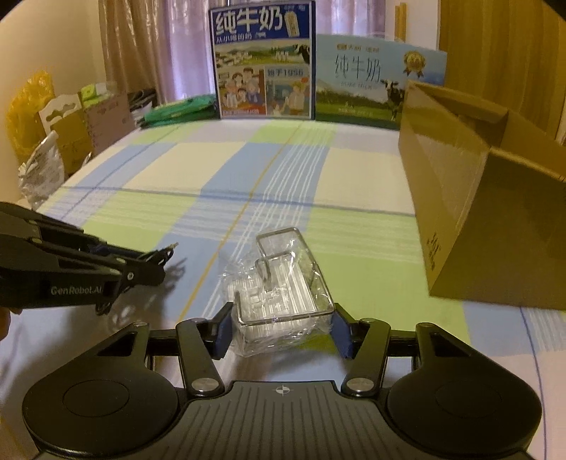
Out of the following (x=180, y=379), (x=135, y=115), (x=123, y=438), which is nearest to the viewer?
(x=123, y=438)

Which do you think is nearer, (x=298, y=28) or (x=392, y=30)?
(x=298, y=28)

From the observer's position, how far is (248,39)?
16.46 inches

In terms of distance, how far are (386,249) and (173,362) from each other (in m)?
0.201

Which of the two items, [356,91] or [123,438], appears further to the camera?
[356,91]

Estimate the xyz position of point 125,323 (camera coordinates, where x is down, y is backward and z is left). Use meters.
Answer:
(0.063, -0.178, 0.124)

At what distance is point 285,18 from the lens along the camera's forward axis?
37.7 cm

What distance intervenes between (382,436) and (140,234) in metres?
0.289

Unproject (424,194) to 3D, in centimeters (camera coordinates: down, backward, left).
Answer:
(-5.1, -24.0, -14.5)

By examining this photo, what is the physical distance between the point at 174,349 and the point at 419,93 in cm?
34.1

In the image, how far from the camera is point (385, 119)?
47.6 cm

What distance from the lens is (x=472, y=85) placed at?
1.489ft

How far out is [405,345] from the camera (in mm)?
84

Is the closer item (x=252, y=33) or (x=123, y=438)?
(x=123, y=438)

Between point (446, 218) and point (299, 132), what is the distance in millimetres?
360

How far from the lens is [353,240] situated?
9.66 inches

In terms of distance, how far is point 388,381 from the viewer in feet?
0.429

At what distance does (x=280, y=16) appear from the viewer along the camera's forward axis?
1.227ft

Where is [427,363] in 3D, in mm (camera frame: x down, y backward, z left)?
(33, -61, -41)

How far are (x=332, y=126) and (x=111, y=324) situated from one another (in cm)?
49.9

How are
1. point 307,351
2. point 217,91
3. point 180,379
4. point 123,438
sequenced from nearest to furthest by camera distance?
point 123,438, point 180,379, point 307,351, point 217,91

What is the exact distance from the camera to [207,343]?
0.303 ft

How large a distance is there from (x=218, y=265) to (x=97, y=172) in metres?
0.378
